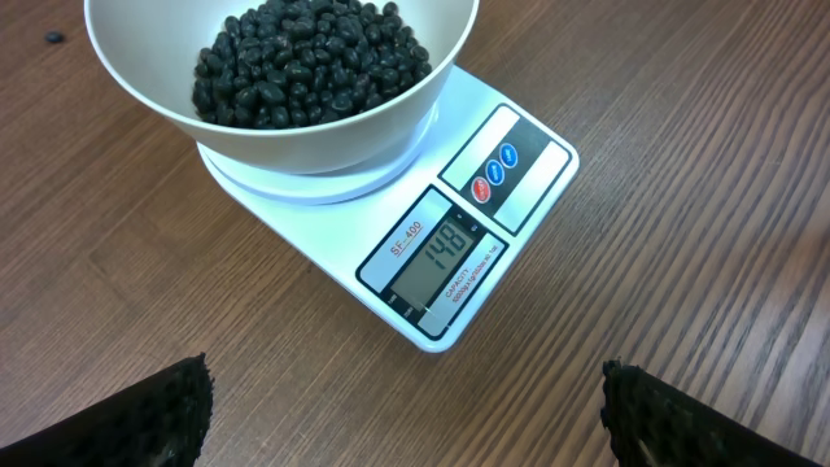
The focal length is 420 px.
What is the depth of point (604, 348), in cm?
23.3
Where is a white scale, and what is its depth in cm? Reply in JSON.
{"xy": [413, 225], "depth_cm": 22.9}
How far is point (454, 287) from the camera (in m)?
0.223
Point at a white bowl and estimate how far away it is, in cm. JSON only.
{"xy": [151, 34], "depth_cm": 20.5}
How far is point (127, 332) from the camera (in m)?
0.226
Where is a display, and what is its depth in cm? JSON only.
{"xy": [436, 260], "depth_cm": 22.6}
